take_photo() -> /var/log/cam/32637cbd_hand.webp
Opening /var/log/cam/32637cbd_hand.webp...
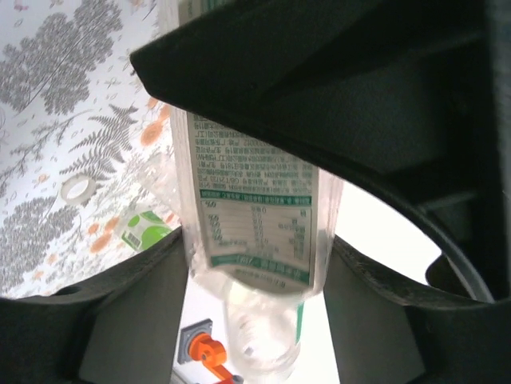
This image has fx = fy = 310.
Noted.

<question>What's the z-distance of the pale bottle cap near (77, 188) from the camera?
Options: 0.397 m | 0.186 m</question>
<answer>0.397 m</answer>
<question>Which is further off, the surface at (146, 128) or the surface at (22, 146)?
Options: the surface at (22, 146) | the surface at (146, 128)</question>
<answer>the surface at (146, 128)</answer>
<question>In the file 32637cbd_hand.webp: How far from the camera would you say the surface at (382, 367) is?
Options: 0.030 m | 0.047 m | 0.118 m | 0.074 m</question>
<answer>0.074 m</answer>
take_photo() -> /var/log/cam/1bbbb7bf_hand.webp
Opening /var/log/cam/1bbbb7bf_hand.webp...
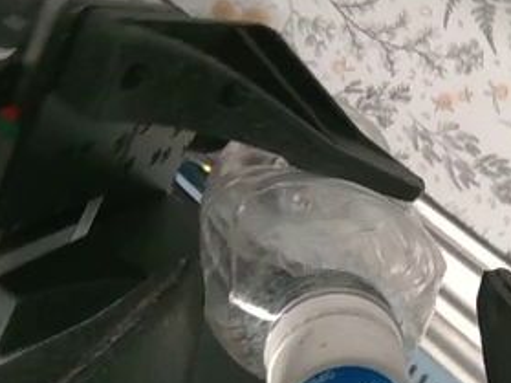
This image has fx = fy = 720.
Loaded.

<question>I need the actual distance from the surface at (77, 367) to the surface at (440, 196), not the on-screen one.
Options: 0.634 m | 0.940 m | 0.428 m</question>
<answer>0.428 m</answer>
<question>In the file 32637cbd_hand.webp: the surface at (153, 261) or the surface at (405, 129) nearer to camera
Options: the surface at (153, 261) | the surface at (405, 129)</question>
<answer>the surface at (405, 129)</answer>
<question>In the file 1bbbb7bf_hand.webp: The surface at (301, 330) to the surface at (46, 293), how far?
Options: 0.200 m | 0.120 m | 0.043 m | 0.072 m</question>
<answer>0.072 m</answer>
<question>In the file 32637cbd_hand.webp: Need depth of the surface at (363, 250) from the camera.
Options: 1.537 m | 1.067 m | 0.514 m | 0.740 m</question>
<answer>0.740 m</answer>
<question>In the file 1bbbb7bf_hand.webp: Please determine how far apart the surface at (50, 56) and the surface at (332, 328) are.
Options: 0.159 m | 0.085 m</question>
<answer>0.085 m</answer>
